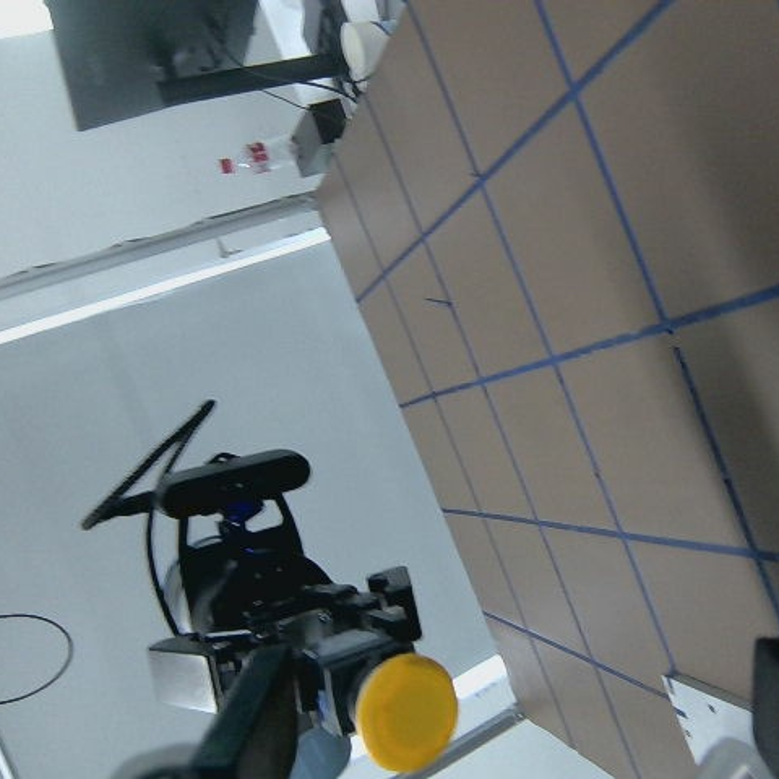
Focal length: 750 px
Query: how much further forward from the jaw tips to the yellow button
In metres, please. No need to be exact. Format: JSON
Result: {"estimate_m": 0.11}
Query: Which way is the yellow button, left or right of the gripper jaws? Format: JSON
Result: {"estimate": "left"}
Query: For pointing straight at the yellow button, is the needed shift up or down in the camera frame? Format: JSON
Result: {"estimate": "down"}
